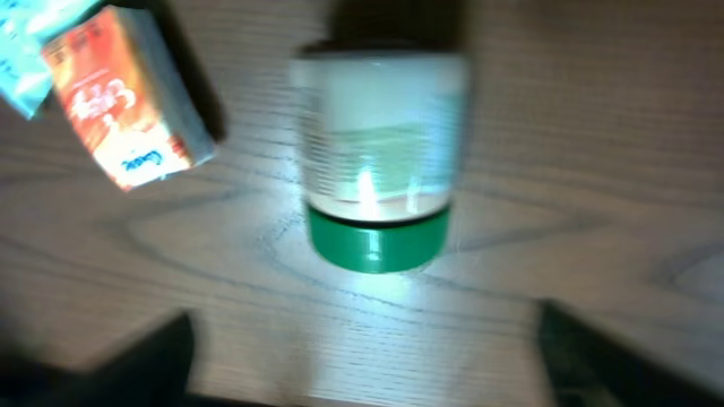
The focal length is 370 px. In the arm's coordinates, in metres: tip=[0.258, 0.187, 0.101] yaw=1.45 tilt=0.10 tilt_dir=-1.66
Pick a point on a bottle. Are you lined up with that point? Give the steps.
Bottle: at (382, 92)
Where the gripper would land: (372, 238)
Error right in the image: about 0.002 m
Error up in the image: about 0.054 m
Image right, in the arm's axes = (cos(yaw), sin(yaw)) = (cos(1.45), sin(1.45)) = (0.121, 0.993)
Image up, in the arm's axes = (-sin(yaw), cos(yaw)) = (-0.993, 0.121)
Move = error right * image right + error up * image up = 0.002 * (0.121, 0.993) + 0.054 * (-0.993, 0.121) = (-0.053, 0.009) m
New position = tip + move = (0.258, 0.187) + (-0.053, 0.009) = (0.205, 0.196) m
Distance to move = sqrt((-0.053)^2 + 0.009^2) = 0.054 m
Lined up (within 0.02 m)? 0.054 >= 0.02, so no
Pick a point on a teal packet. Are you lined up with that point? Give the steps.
Teal packet: at (34, 18)
Where the gripper would land: (372, 238)
Error right in the image: about -0.148 m
Error up in the image: about 0.077 m
Image right, in the arm's axes = (cos(yaw), sin(yaw)) = (cos(1.45), sin(1.45)) = (0.121, 0.993)
Image up, in the arm's axes = (-sin(yaw), cos(yaw)) = (-0.993, 0.121)
Move = error right * image right + error up * image up = -0.148 * (0.121, 0.993) + 0.077 * (-0.993, 0.121) = (-0.094, -0.138) m
New position = tip + move = (0.258, 0.187) + (-0.094, -0.138) = (0.164, 0.049) m
Distance to move = sqrt((-0.094)^2 + (-0.138)^2) = 0.167 m
Lined up (within 0.02 m)? 0.167 >= 0.02, so no
